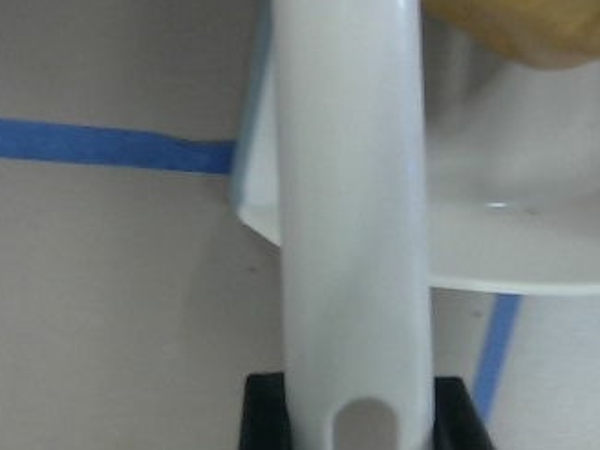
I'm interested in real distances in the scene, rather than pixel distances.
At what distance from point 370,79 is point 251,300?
0.403ft

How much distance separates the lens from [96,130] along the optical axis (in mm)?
215

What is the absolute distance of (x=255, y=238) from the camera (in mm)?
239

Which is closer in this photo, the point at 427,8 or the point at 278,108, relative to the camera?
the point at 278,108

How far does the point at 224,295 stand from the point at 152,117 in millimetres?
55

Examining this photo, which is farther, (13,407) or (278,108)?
(13,407)

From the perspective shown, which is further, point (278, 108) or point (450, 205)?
point (450, 205)

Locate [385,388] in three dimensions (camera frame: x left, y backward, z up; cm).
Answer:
(-1.4, -13.7, -2.6)

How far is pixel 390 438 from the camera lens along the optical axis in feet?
0.455

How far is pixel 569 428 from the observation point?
0.300m

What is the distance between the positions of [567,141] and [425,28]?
62mm

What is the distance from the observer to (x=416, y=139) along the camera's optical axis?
13.8 cm

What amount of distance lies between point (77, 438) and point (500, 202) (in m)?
0.141

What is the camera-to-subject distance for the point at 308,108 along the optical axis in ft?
0.442

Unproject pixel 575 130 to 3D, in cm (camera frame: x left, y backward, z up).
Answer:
(-8.4, -26.1, 2.9)

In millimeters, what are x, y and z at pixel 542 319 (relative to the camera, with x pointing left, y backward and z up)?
(-79, -281, -31)

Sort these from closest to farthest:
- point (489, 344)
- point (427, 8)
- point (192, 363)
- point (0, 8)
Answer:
point (0, 8)
point (427, 8)
point (192, 363)
point (489, 344)

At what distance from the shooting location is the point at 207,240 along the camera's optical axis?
0.234m

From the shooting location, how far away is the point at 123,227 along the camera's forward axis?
0.226m

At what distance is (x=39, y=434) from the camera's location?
236 millimetres

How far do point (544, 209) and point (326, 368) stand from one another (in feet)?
0.474

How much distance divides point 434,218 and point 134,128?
0.089m

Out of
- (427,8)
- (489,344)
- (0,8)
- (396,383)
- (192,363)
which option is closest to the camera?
(396,383)
